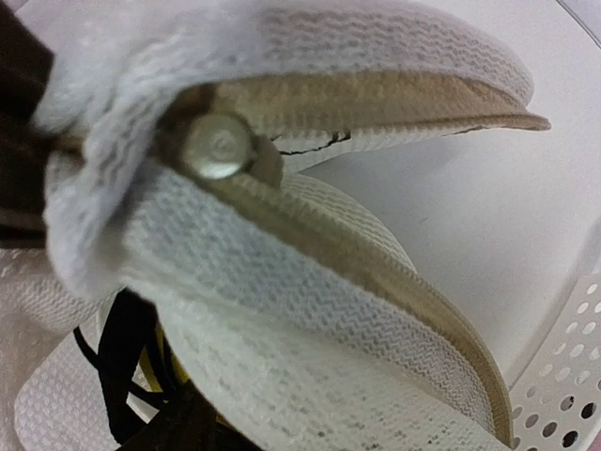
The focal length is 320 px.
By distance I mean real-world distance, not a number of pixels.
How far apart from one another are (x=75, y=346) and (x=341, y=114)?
0.218 metres

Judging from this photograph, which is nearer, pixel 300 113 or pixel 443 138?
pixel 300 113

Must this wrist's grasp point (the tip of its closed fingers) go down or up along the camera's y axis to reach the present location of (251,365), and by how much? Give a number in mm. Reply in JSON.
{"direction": "up", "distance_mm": 35}

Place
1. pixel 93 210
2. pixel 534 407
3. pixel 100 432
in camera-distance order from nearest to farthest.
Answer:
pixel 93 210 < pixel 534 407 < pixel 100 432

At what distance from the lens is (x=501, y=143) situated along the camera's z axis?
0.590ft

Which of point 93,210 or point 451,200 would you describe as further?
point 451,200

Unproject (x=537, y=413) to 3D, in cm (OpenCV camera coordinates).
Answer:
(12.0, 9.2, 10.9)

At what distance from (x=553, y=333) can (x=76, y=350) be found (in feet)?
0.987

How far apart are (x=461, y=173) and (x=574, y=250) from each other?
10.2cm

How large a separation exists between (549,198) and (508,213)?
0.135 ft

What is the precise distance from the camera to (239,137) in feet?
0.111

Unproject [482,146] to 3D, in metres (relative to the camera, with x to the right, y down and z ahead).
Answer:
(0.121, -0.052, 0.180)

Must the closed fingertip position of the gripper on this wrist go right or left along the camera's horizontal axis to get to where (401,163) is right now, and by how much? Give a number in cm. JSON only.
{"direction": "right", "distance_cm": 6.2}

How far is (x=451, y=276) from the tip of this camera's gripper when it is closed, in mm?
115

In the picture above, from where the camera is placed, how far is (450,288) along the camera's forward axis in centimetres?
16.4

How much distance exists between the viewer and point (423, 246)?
0.169 metres

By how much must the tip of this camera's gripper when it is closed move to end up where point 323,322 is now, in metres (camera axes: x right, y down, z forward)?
(0.003, -0.040, -0.059)

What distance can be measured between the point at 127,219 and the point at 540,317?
21.9cm

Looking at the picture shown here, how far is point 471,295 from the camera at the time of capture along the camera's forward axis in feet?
0.532

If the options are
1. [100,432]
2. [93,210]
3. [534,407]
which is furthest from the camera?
[100,432]

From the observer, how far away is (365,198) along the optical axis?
0.177 meters

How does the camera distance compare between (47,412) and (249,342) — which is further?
(47,412)

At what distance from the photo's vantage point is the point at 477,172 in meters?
0.177

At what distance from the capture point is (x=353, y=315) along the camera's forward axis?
36mm

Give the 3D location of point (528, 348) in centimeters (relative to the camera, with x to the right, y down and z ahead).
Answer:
(14.3, 7.5, 15.2)

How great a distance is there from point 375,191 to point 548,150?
0.463 ft

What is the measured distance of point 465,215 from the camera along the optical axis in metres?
0.172
